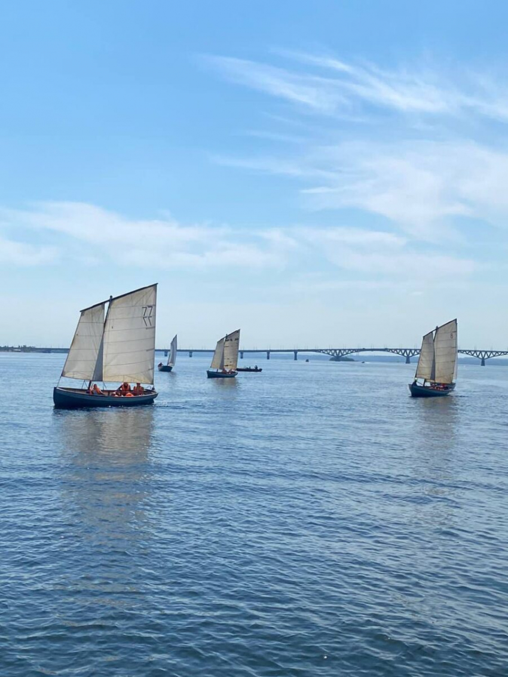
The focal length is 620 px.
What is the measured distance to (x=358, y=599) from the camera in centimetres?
2177

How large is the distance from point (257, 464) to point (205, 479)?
6.87 metres

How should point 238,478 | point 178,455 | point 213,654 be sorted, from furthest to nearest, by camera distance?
1. point 178,455
2. point 238,478
3. point 213,654

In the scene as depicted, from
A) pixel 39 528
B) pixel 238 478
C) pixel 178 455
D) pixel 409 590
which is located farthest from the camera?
pixel 178 455

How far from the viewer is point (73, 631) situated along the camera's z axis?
1911 cm

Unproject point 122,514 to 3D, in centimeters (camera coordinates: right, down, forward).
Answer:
(-669, 894, 3144)

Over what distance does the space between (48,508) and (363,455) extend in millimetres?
27218

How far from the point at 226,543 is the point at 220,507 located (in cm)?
587

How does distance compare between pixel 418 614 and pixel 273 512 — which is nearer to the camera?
pixel 418 614

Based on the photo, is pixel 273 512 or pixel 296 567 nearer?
pixel 296 567

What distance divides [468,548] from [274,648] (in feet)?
41.4

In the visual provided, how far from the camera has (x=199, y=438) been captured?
192ft

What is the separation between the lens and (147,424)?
222ft

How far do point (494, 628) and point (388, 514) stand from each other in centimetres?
1244

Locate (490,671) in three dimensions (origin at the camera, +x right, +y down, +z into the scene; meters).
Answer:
(6.64, 9.37, 17.41)

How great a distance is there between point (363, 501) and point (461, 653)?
16626 mm

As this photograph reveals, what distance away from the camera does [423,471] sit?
4441 cm

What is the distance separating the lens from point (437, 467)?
4634 centimetres

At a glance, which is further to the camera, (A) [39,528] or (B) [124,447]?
(B) [124,447]

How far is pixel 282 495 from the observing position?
36.1 metres

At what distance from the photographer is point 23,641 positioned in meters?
18.5

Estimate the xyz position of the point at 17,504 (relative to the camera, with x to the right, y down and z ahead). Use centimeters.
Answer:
(-1243, 873, 3247)

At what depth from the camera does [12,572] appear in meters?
23.4
